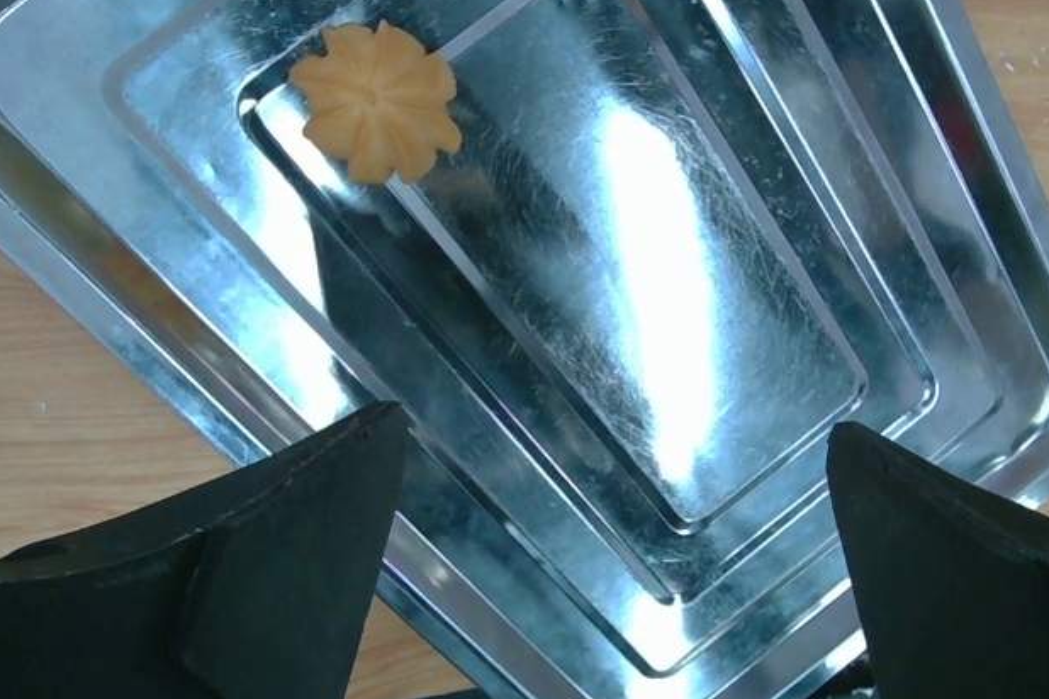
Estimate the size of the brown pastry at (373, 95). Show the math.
True span ~ 4.1 cm
Edges: (366, 25), (383, 180)
Span in the image = sqrt((383 - 366)**2 + (180 - 25)**2) = 156 px
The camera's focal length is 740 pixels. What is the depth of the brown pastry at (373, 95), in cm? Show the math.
Depth = focal length * true span / span in the image = 740 * 4.1 / 156 = 19.4 cm
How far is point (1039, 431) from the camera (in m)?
0.29
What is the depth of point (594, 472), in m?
0.25
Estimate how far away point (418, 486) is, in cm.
23.4
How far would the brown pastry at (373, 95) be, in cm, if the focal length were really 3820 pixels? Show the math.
Depth = focal length * true span / span in the image = 3820 * 4.1 / 156 = 100.4 cm
